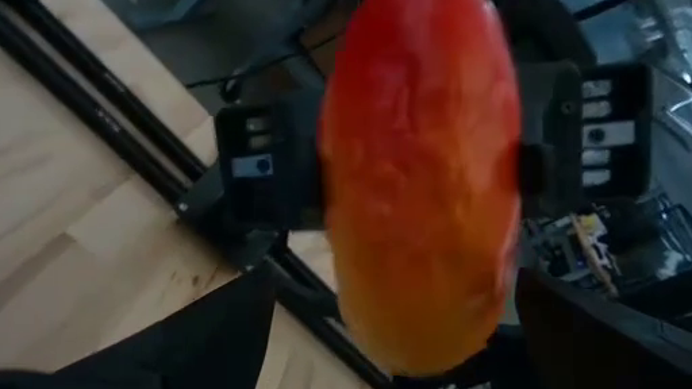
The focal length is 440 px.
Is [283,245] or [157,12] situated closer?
[283,245]

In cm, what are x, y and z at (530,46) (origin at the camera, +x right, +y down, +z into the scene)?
(10.5, -8.4, 24.7)

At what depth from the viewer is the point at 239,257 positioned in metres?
0.535

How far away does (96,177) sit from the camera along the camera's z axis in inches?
18.57

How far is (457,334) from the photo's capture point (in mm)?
115

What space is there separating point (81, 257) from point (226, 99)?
1929 millimetres

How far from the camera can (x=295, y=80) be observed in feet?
8.190

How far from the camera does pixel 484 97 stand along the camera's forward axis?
104mm

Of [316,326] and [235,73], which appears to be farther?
[235,73]

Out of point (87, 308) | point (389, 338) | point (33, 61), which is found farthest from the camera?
point (33, 61)

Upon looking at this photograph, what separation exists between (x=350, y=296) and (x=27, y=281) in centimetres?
36.5

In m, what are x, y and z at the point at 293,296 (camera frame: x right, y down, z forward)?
(-0.069, 0.136, 0.578)

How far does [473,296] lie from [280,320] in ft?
1.602

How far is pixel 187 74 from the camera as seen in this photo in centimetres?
206.6

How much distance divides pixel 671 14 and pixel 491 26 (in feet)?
17.232

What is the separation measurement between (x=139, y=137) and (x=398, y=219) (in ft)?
1.667

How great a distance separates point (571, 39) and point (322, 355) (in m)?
0.492

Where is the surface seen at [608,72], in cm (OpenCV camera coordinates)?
(10.7, -5.0, 17.6)

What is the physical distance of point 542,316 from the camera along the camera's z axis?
91 millimetres

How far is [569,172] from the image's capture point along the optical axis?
0.543 ft

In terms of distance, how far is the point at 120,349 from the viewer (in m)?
0.064

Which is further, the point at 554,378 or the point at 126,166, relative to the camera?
the point at 126,166

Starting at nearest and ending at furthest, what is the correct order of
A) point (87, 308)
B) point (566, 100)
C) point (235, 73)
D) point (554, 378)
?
point (554, 378)
point (566, 100)
point (87, 308)
point (235, 73)
